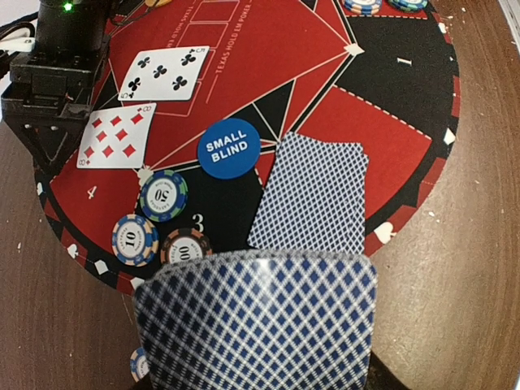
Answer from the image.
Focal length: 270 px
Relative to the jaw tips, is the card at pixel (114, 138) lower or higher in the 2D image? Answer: Higher
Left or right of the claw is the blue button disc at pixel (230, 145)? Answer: left
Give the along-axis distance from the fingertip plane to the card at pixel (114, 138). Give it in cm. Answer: 15.9
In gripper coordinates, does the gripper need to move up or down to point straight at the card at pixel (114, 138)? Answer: up
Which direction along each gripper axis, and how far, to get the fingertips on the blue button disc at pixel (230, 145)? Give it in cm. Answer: left: 3.0; up: 4.4; forward: 13.3
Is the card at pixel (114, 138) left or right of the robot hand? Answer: left
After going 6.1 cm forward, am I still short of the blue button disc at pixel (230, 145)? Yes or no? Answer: Yes
